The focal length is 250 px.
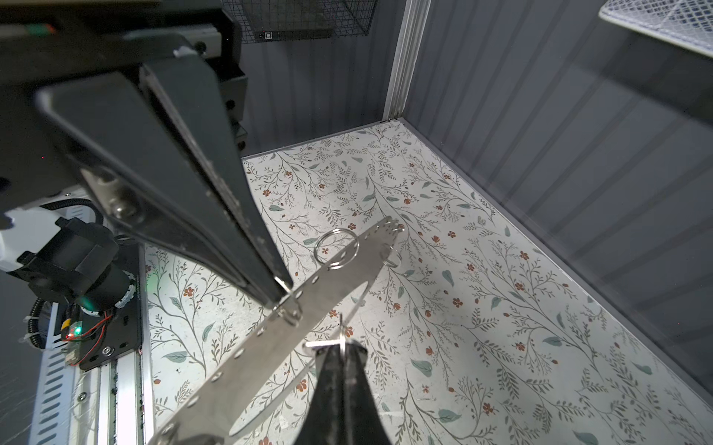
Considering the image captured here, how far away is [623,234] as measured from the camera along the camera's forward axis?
1.429ft

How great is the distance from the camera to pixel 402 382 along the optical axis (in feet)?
1.189

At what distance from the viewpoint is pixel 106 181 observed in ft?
0.274

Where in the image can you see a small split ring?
(292, 310)

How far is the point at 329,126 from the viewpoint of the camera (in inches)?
30.69

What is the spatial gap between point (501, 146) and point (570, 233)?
0.221 m

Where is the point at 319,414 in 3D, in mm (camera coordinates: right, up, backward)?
(-6, -47, -64)

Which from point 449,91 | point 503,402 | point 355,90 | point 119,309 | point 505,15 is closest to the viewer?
point 503,402

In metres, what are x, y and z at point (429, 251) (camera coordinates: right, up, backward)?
(0.172, -0.065, -0.502)

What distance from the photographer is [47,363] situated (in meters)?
0.343

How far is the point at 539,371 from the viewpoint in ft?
1.259

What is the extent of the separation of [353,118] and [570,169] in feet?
1.841

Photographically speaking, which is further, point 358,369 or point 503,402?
point 503,402

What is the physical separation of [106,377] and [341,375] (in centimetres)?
44.8

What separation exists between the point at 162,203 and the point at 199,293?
0.414 m

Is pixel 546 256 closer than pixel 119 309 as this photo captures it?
No

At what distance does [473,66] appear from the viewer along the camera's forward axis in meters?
0.581

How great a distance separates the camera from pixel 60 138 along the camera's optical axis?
0.067m
